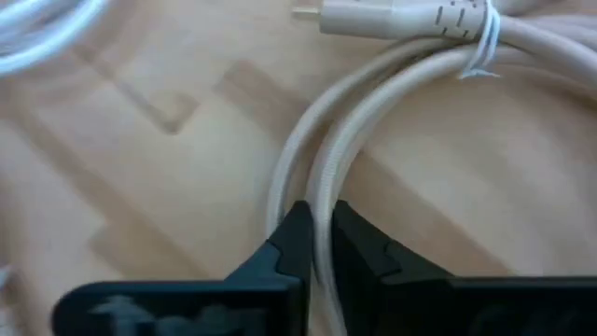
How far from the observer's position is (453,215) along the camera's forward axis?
0.334 ft

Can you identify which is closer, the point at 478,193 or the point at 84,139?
the point at 478,193

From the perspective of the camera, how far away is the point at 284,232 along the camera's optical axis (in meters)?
0.080

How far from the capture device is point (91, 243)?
12.3 cm

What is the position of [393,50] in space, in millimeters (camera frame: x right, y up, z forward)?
(31, 38, 97)

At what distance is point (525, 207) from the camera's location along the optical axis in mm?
98

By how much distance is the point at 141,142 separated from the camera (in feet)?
0.397

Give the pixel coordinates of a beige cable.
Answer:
[409,69]

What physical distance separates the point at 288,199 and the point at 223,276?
0.128 feet

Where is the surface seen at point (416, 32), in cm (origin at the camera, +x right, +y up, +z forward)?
(3.6, 4.1, 9.2)

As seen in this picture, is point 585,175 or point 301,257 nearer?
point 301,257

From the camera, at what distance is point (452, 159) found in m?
0.102

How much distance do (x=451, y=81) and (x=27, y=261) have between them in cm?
18.3

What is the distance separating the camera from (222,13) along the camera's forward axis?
11.8cm

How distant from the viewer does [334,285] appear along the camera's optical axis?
0.297ft

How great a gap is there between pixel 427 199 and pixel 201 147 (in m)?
0.085

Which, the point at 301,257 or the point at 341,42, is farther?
the point at 341,42
